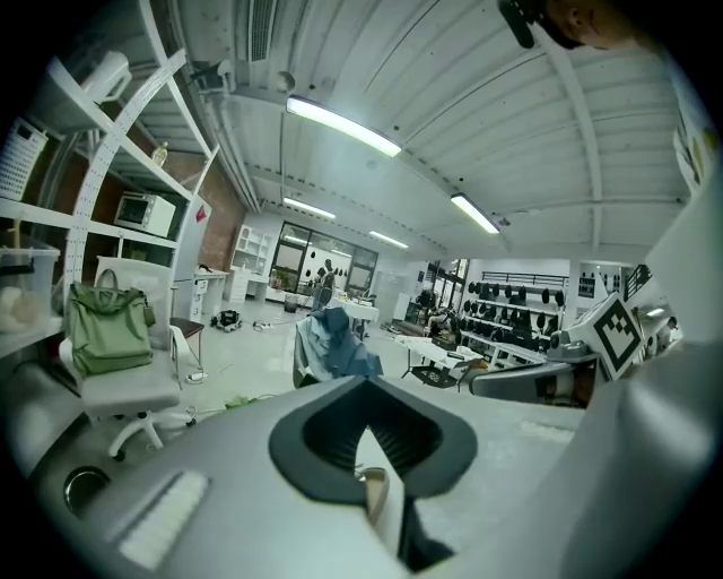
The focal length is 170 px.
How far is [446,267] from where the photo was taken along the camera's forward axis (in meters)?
5.136

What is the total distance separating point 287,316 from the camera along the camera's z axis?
141.62 inches

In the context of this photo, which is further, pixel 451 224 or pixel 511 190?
pixel 451 224

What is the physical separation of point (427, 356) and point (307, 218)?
487.5cm

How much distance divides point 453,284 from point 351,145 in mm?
4821

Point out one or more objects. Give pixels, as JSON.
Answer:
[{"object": "case", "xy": [373, 487]}]

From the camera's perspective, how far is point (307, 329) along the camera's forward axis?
0.881 metres

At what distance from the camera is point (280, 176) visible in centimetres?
283.7

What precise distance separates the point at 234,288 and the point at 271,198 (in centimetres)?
251.4

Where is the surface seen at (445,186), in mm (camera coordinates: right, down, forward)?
(1155, -1488, 2066)

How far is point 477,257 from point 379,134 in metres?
3.921

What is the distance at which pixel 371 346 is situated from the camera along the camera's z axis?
3113mm

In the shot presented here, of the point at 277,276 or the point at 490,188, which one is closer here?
the point at 490,188

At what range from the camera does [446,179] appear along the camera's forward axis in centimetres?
204.2

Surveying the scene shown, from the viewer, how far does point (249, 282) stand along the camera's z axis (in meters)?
4.012

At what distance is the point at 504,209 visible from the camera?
214.3 cm

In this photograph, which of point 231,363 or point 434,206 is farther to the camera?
point 434,206

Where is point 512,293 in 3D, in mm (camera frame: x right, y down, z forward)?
(2789, 48, 2627)
